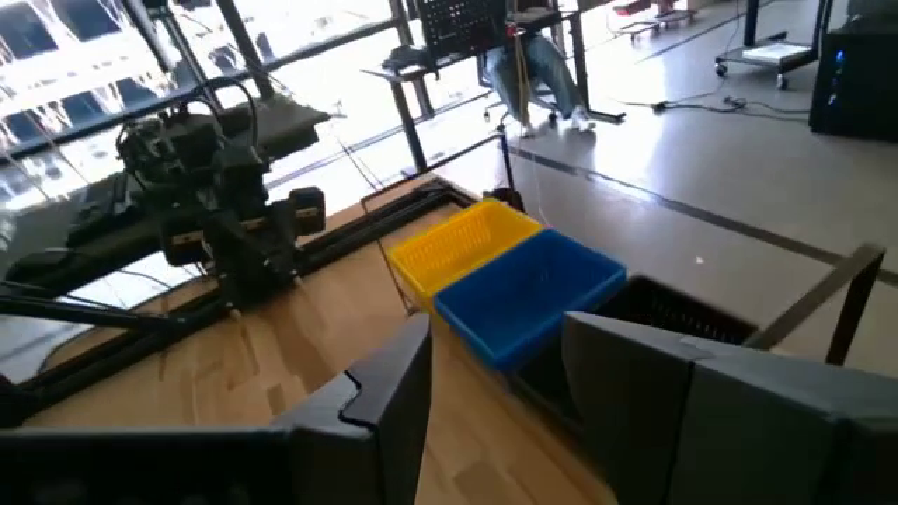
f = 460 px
[request] How far must the end effector move forward until its tips are level with the black basket at (x=647, y=303) in centimetres?
[reply] 27 centimeters
[request] to reach the black basket at (x=647, y=303) do the jaws go right?
[reply] yes
[request] Under 70 centimeters from my fingertips to the blue basket at (x=550, y=278)?
[reply] yes
